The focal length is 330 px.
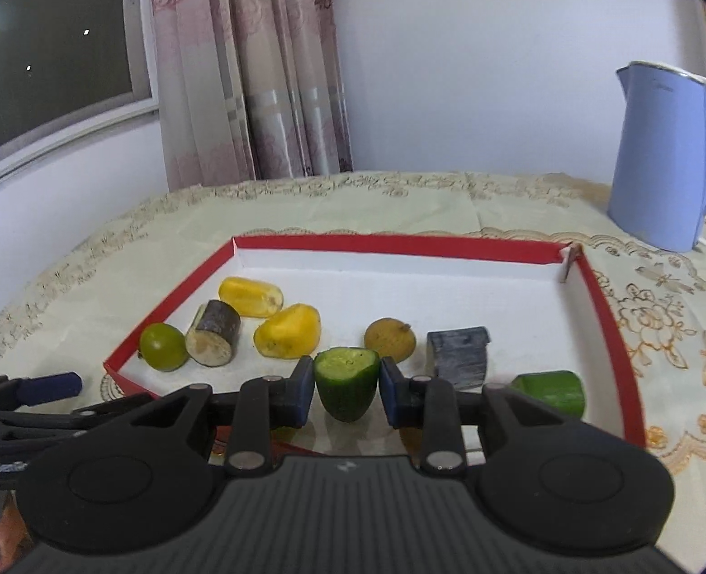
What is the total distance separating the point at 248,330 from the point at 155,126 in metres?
0.91

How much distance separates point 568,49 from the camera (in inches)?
24.57

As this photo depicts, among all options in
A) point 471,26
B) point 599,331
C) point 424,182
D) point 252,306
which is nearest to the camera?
point 599,331

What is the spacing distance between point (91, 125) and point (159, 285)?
0.74 m

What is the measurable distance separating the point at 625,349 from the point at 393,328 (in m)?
0.14

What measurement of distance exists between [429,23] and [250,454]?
3.919 feet

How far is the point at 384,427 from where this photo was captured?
167 millimetres

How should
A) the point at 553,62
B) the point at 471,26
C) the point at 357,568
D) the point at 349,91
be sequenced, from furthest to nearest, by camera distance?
the point at 349,91
the point at 471,26
the point at 553,62
the point at 357,568

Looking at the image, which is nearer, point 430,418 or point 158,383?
point 430,418

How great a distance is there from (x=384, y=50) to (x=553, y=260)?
1.08m

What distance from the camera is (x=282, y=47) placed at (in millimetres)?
770

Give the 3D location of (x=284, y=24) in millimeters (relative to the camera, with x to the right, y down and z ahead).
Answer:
(-194, -764, 749)

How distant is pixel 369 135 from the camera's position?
1.18 meters

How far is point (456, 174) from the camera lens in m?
0.52

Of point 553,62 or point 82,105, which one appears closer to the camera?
point 82,105

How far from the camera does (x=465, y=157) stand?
101.7 centimetres

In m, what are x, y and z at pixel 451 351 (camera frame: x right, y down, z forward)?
(0.050, 0.033, 0.166)

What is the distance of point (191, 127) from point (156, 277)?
603 millimetres

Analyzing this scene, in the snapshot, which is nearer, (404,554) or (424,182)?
(404,554)

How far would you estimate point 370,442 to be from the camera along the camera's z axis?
0.16m

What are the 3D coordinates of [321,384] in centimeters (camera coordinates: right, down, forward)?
(-1.2, 3.7, 12.3)

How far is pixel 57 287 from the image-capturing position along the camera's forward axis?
35.2cm

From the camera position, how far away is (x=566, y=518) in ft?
0.12
